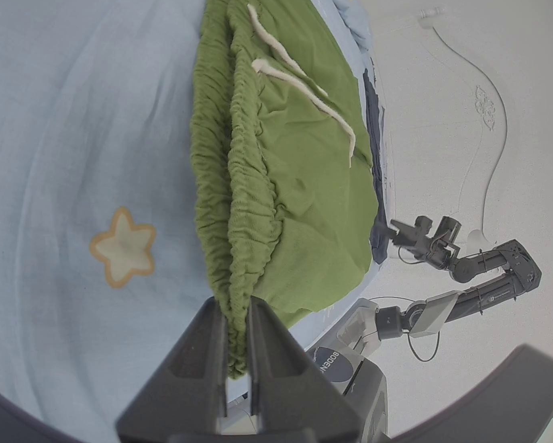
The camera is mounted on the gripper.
Input: From where this photo was taken, how far away is the surface at (114, 305)? Report lengths in centimeters.
Output: 7.7 centimeters
Input: Need depth of the surface at (201, 137) from the camera. Report lengths in centimeters.
Output: 9.5 centimeters
Input: Give me the depth of the surface at (239, 181). Report lengths in centimeters.
Output: 9.3 centimeters
Input: Which is more close to camera, the surface at (85, 89) or the surface at (286, 142)?
Output: The surface at (85, 89)
Input: Distance to the surface at (313, 345) exceeds distance to the surface at (248, 279) by how much? Report lengths in centimeters.
Output: 23.1 centimeters
